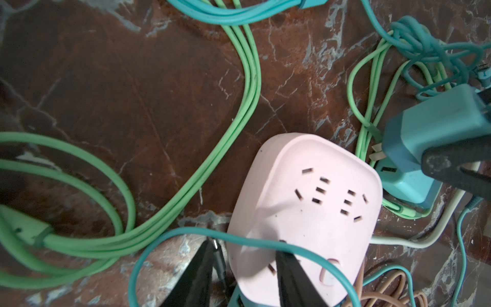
[request] Distance of the plug at (435, 124) from the lens?
[reply] 9.7 cm.
[request] Quick one: lateral offset from the jaws to the plug at (435, 124)?
[reply] Right 11.0 cm.
[request] What's the image-vertical offset of the plug at (435, 124) from the gripper's line in the wrist camera?
[reply] Up 5.7 cm.
